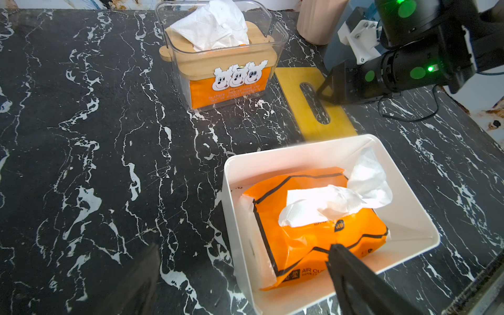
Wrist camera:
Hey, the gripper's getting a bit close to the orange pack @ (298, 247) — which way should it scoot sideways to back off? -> Left
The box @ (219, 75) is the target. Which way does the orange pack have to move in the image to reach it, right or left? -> Left
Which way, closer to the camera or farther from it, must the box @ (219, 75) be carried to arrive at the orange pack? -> Closer
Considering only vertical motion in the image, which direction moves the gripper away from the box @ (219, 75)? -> Down
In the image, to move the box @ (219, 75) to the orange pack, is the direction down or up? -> Down
